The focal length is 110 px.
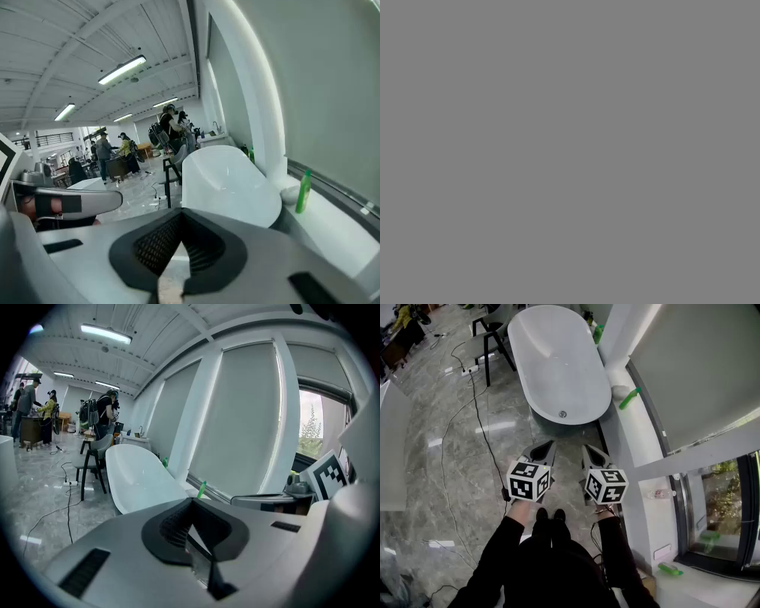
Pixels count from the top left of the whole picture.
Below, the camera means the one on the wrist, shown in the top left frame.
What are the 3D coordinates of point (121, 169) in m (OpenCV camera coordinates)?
(-2.114, 0.539, 3.093)

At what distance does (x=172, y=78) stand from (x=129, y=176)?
11.607ft

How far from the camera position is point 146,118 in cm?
401.3

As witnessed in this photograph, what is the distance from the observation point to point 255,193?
823 mm

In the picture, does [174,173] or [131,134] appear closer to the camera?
[174,173]

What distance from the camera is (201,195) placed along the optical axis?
4.132 ft

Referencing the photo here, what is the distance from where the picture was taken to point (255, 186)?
80.7cm

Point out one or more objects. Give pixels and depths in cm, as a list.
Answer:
- bathtub (228, 177): 132.8 cm

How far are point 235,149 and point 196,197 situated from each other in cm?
72.4

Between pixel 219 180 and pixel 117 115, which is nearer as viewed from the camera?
pixel 219 180

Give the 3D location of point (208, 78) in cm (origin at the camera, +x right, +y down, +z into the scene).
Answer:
(43.1, -162.3, 224.8)

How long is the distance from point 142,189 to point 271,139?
2.354 m

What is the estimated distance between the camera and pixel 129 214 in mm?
1418

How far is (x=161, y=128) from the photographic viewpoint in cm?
171.9

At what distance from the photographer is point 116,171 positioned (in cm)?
308.1

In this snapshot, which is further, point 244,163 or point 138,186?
point 138,186

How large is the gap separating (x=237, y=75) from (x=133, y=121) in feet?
13.319

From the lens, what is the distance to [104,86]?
2.393 m
